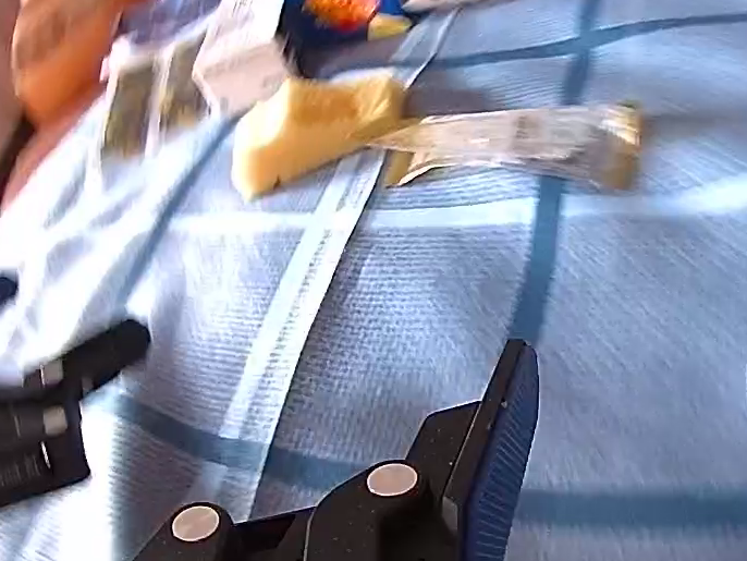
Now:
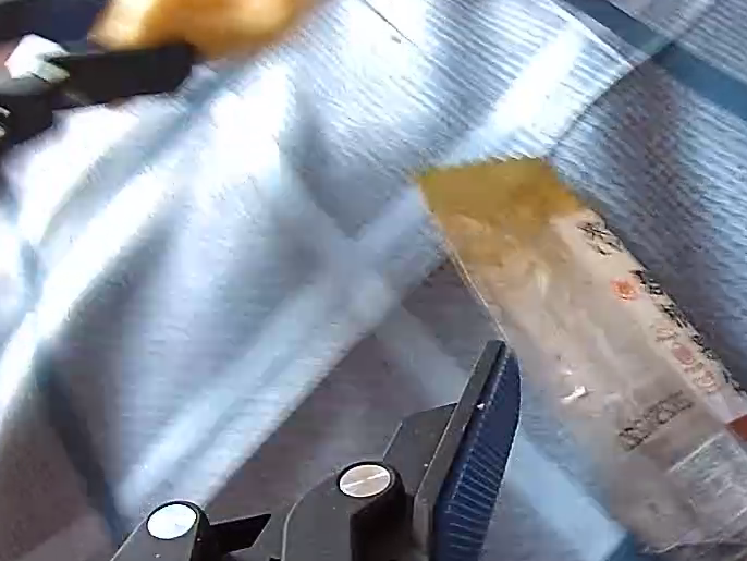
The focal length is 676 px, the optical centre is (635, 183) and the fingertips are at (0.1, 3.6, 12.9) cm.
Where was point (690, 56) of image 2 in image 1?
[446, 57]
